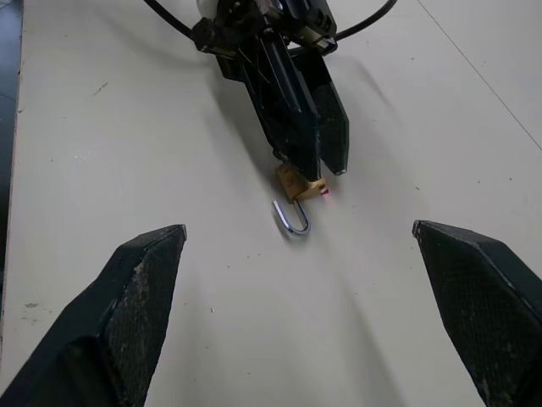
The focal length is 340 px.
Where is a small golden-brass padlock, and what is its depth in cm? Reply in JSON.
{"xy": [298, 188], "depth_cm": 19.8}
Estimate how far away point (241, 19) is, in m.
0.164
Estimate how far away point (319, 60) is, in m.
0.197
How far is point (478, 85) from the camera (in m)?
0.318
